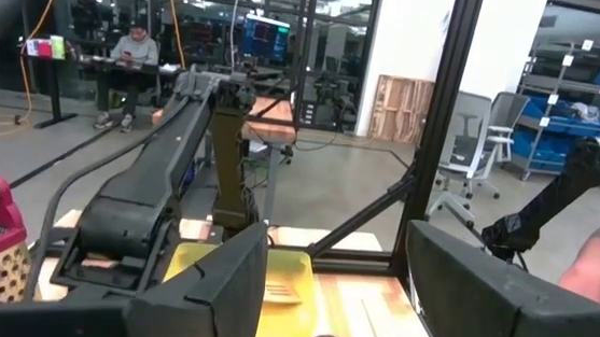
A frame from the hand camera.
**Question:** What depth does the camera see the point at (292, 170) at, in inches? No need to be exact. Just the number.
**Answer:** 146

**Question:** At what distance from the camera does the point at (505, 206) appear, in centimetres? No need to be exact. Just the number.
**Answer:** 344

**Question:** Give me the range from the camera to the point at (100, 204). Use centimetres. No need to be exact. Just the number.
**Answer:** 33

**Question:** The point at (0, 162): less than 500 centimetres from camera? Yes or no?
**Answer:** yes

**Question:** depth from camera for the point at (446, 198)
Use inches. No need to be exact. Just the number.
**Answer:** 127

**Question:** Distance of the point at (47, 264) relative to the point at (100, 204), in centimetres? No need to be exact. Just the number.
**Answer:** 47

